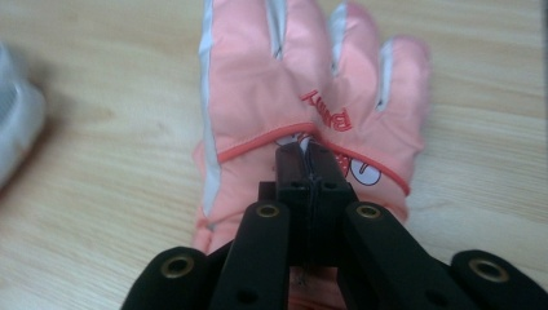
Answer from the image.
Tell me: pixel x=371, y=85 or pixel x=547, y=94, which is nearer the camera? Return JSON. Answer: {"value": "pixel x=371, y=85"}
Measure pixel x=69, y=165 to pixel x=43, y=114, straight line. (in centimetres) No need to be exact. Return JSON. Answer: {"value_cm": 3}
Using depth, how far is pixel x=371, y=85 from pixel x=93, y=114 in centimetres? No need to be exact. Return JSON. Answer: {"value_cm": 15}
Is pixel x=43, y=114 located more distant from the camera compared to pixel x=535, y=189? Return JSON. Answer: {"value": true}
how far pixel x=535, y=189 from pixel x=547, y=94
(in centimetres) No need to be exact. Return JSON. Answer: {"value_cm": 6}
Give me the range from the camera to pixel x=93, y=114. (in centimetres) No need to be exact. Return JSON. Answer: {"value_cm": 16}
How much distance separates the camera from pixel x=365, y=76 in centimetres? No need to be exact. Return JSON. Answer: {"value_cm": 12}
